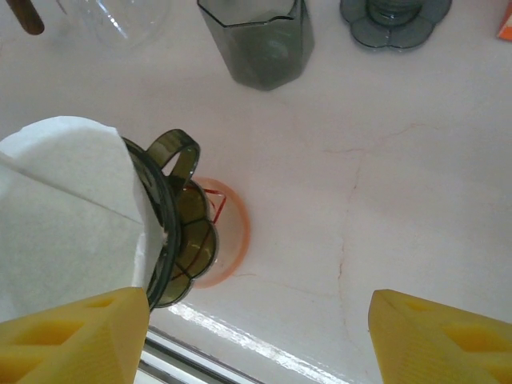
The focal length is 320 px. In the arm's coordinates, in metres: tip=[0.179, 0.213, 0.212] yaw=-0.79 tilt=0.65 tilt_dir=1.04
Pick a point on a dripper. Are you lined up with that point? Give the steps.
Dripper: pixel (188, 232)
Spot straight below the gripper: (299, 263)
Gap right in the picture ≈ -0.069 m
Gap up in the picture ≈ 0.025 m
Picture right, in the arm's axes = (cos(yaw), sin(yaw)) = (cos(-0.79), sin(-0.79)) = (0.704, -0.710)
Picture up, in the arm's axes = (-sin(yaw), cos(yaw)) = (0.710, 0.704)
Move = gap right × picture right + gap up × picture up = -0.069 × (0.704, -0.710) + 0.025 × (0.710, 0.704) = (-0.031, 0.067) m
Target = tip + move = (0.179, 0.213) + (-0.031, 0.067) = (0.148, 0.280) m
Distance to move = √((-0.031)² + 0.067²) = 0.074 m
Lined up (within 0.02 m)? 0.074 ≥ 0.02, so no
